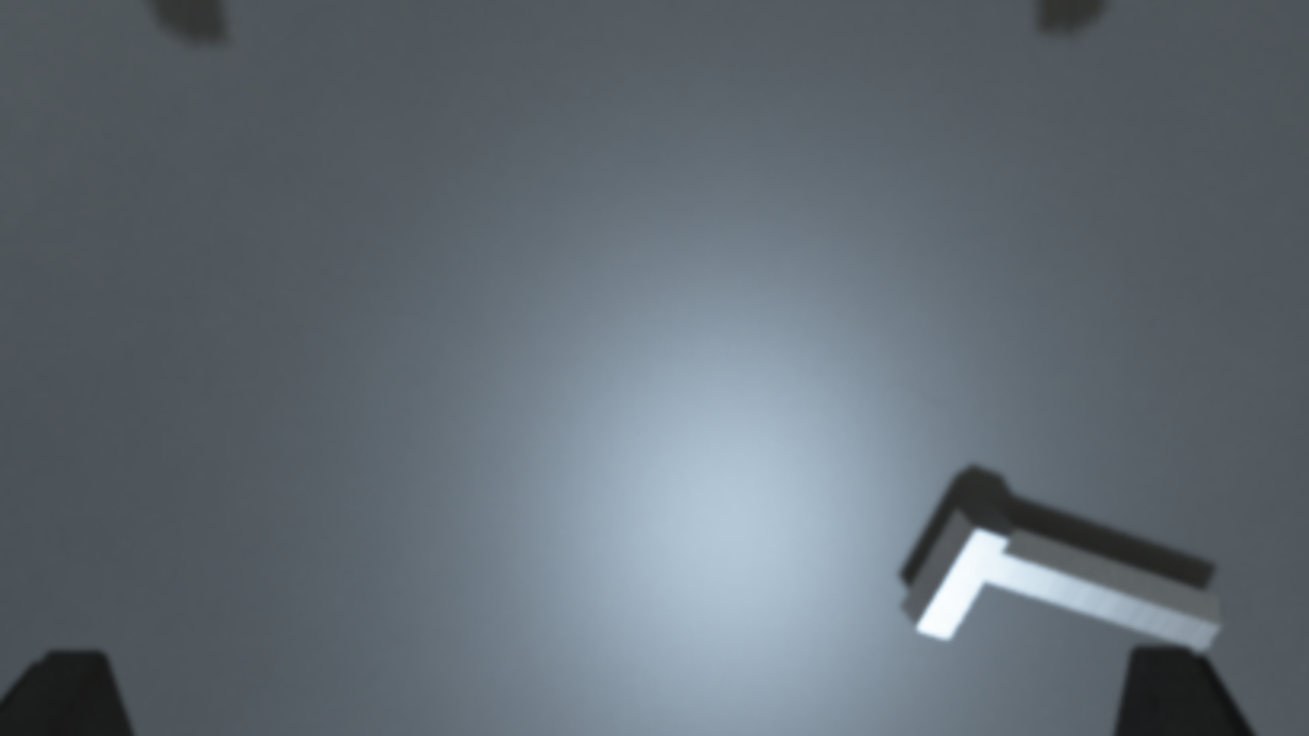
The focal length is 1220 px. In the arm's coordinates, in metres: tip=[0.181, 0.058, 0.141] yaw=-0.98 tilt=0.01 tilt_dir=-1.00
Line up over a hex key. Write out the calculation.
Hex key: pixel (1049, 575)
Spot straight below the gripper: (658, 364)
Offset right in the picture ≈ 0.056 m
Offset up in the picture ≈ -0.030 m
Picture right, in the arm's axes = (cos(yaw), sin(yaw)) = (cos(-0.98), sin(-0.98)) = (0.557, -0.830)
Picture up, in the arm's axes = (-sin(yaw), cos(yaw)) = (0.830, 0.557)
Move = offset right × picture right + offset up × picture up = 0.056 × (0.557, -0.830) + (-0.030) × (0.830, 0.557) = (0.006, -0.063) m
New position = tip + move = (0.181, 0.058) + (0.006, -0.063) = (0.187, -0.005) m
Distance to move = √(0.006² + (-0.063)²) = 0.063 m
Lined up before the move (within 0.02 m)? 0.063 ≥ 0.02, so no
